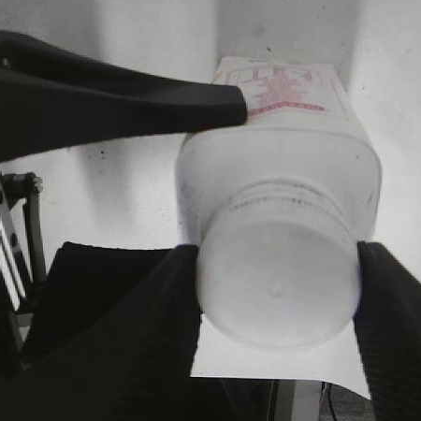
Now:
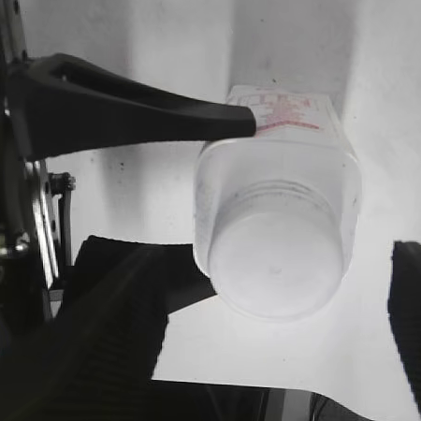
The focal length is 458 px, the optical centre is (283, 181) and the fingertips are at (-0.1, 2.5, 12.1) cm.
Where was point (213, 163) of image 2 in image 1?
[198, 160]
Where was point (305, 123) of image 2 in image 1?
[307, 104]
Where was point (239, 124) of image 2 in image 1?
[226, 111]
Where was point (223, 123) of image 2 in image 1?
[206, 111]
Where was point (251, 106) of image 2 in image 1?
[242, 83]
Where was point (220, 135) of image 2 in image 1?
[203, 125]
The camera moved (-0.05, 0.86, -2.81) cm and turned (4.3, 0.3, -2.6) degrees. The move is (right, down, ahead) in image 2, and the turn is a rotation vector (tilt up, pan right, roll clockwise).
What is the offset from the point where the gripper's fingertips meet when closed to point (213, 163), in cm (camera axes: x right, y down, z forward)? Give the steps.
Same point in image 1: (198, 160)
Lens distortion: small
Without the rotation = (198, 160) rotated by (-4.3, -0.3, 2.6) degrees = (196, 190)
Parallax in y = 190 - 163 = 27 px
Pixels from centre = 190 - 181 = 9 px
Depth = (focal length * move down - pixels from centre * move ahead) / parallax = (458 * 0.86 - 9 * (-2.81)) / 27 = (393.88 - (-25.29)) / 27 = 419.17 / 27 = 15.5 cm
Right of the camera = (x - centre x) * depth / focal length = (213 - 283) * 15.5 / 458 = -2.4 cm
Down from the camera = (y - centre y) * depth / focal length = (163 - 181) * 15.5 / 458 = -0.6 cm
Offset = (right, down, depth) - fingertips = (-2.4, -0.6, 15.5) - (-0.1, 2.5, 12.1) = (-2.3, -3.1, 3.4) cm
Would closing now pinch that exact spot? no
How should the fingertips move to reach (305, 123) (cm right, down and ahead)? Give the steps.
Same point in image 1: (307, 104)
Lens distortion: small
Without the rotation = (307, 104) rotated by (-4.3, -0.3, 2.6) degrees = (307, 140)
Parallax in y = 140 - 123 = 17 px
Pixels from centre = 140 - 181 = -41 px
Depth = (focal length * move down - pixels from centre * move ahead) / parallax = (458 * 0.86 - (-41) * (-2.81)) / 17 = (393.88 - 115.21) / 17 = 278.67 / 17 = 16.4 cm
Right of the camera = (x - centre x) * depth / focal length = (305 - 283) * 16.4 / 458 = 0.8 cm
Down from the camera = (y - centre y) * depth / focal length = (123 - 181) * 16.4 / 458 = -2.1 cm
Offset = (right, down, depth) - fingertips = (0.8, -2.1, 16.4) - (-0.1, 2.5, 12.1) = (0.9, -4.6, 4.3) cm
Would closing now pinch that exact spot? no
